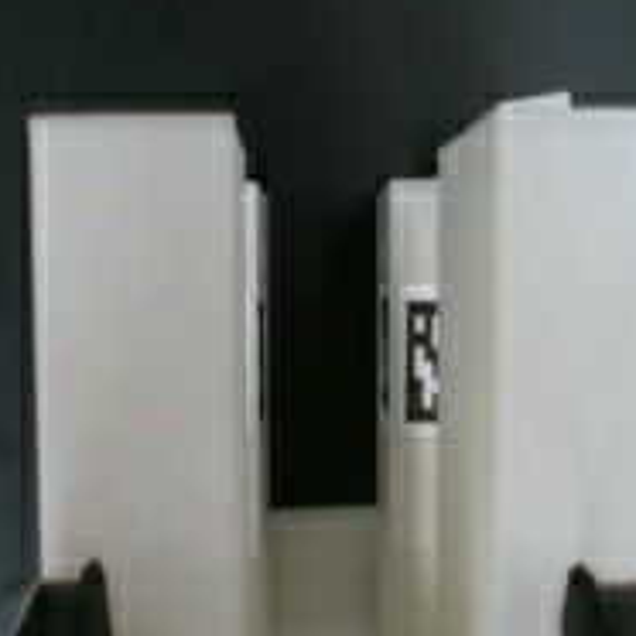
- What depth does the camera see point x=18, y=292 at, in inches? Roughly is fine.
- 7in.
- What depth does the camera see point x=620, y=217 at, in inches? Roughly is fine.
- 4in.
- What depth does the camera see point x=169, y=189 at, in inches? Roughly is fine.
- 3in.
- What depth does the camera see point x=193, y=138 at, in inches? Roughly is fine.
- 3in.
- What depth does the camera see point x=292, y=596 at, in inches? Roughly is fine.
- 7in.
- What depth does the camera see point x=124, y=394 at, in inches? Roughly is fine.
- 3in.
